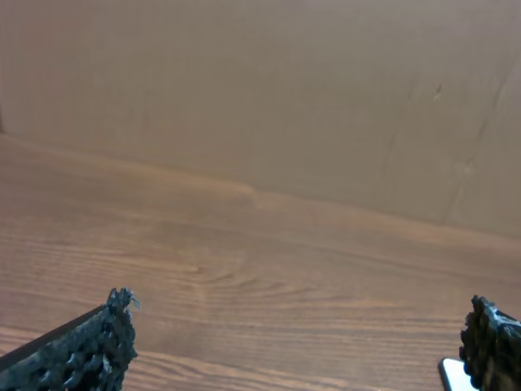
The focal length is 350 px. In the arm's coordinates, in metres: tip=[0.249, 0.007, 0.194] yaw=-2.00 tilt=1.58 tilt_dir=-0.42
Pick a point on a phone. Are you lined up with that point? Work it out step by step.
Phone: pixel (450, 364)
Spot straight below the gripper: below the picture
Offset right in the picture ≈ 0.201 m
Offset up in the picture ≈ 0.178 m
Picture right, in the arm's axes = (cos(yaw), sin(yaw)) = (cos(-2.00), sin(-2.00)) = (-0.416, -0.909)
Picture up, in the arm's axes = (-sin(yaw), cos(yaw)) = (0.909, -0.416)
Move = offset right × picture right + offset up × picture up = 0.201 × (-0.416, -0.909) + 0.178 × (0.909, -0.416) = (0.078, -0.257) m
New position = tip + move = (0.249, 0.007) + (0.078, -0.257) = (0.327, -0.250) m
Length of the move = √(0.078² + (-0.257)²) = 0.269 m
Lined up (within 0.02 m)? 0.269 ≥ 0.02, so no
